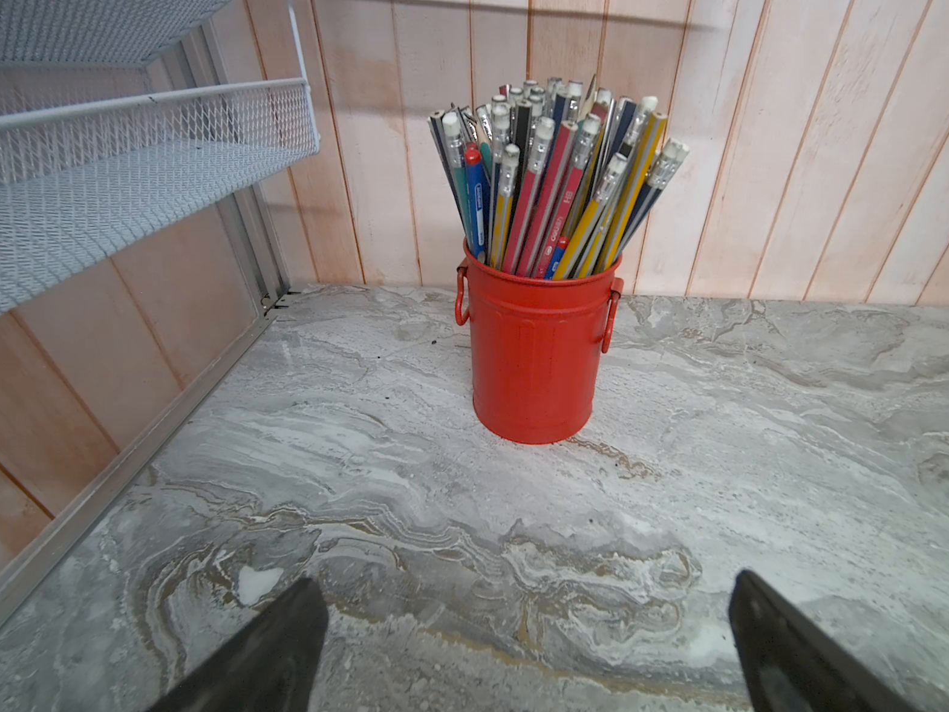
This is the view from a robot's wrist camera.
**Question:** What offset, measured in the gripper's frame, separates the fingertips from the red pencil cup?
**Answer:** Estimate: 7 mm to the right, 4 mm up and 146 mm forward.

